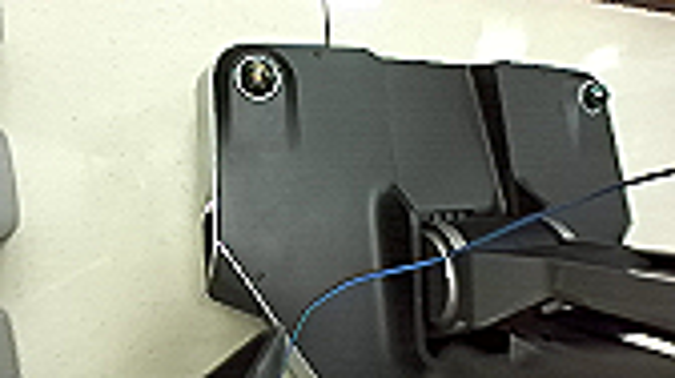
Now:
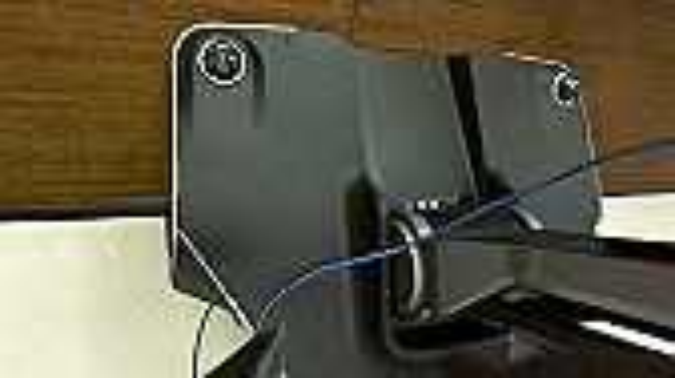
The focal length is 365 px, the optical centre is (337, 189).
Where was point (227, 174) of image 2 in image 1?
[262, 188]
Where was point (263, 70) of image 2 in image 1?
[295, 84]
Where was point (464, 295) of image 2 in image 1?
[500, 307]
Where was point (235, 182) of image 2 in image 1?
[270, 196]
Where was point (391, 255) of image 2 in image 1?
[423, 267]
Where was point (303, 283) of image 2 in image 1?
[336, 294]
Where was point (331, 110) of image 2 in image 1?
[362, 123]
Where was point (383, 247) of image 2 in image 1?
[416, 259]
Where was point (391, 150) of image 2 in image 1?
[419, 162]
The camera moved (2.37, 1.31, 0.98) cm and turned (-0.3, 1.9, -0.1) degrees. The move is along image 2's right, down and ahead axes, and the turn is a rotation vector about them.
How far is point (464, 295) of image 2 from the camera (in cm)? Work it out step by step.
Match in image 1: (500, 307)
Lens distortion: small
Without the rotation = (500, 307) rotated by (0.3, -1.9, 0.1) degrees = (485, 304)
Disparity in x = 485 - 464 = 21 px
Pixels from centre = 485 - 337 = 148 px
Depth = (focal length · move right - pixels from centre · move ahead) / disparity = (365 · 2.37 - 148 · 0.98) / 21 = (865.05 - 145.04) / 21 = 720.01 / 21 = 34.3 cm
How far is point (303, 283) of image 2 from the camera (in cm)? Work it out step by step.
Match in image 1: (336, 294)
Lens distortion: small
Without the rotation = (336, 294) rotated by (0.3, -1.9, 0.1) degrees = (324, 292)
Disparity in x = 324 - 303 = 21 px
Pixels from centre = 324 - 337 = -13 px
Depth = (focal length · move right - pixels from centre · move ahead) / disparity = (365 · 2.37 - (-13) · 0.98) / 21 = (865.05 - (-12.74)) / 21 = 877.79 / 21 = 41.8 cm
